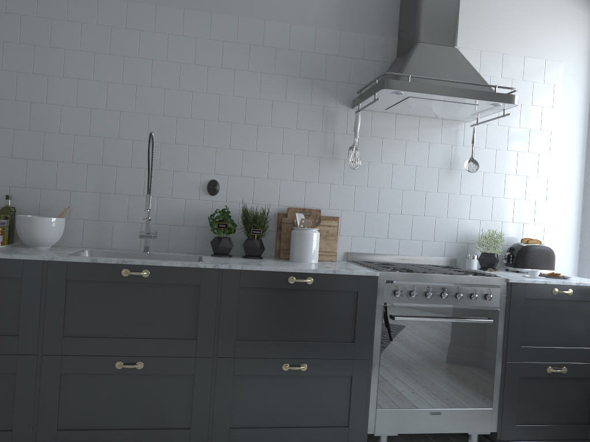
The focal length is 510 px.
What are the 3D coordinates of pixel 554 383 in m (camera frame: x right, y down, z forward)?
(1.52, 0.95, 2.99)

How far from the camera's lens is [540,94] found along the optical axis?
11.8 ft

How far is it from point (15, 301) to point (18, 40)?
61.3 inches

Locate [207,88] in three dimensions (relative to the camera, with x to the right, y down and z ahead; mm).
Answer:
(-543, -822, 3177)

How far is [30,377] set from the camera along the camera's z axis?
244 cm

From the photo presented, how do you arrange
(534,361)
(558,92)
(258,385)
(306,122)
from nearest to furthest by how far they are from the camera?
1. (258,385)
2. (534,361)
3. (306,122)
4. (558,92)

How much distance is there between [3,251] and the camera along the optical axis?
2539 millimetres

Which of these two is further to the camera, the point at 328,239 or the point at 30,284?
the point at 328,239

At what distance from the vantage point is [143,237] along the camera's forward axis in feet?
9.82

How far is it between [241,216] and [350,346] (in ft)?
3.28

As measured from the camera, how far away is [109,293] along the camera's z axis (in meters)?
2.51

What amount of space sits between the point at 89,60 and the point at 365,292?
211cm

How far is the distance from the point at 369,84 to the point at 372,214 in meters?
0.85

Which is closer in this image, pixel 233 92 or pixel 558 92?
pixel 233 92

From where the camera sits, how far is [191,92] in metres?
3.16

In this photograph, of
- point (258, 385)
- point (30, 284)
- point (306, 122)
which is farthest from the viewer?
point (306, 122)

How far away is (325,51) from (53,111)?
5.60 feet

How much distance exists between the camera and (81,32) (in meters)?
3.03

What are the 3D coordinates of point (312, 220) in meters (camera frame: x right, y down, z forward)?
(0.11, 0.00, 3.24)

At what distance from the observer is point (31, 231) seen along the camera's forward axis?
2749 millimetres

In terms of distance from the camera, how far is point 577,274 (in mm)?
3695

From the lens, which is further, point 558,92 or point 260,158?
point 558,92

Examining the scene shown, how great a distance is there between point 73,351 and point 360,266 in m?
1.62
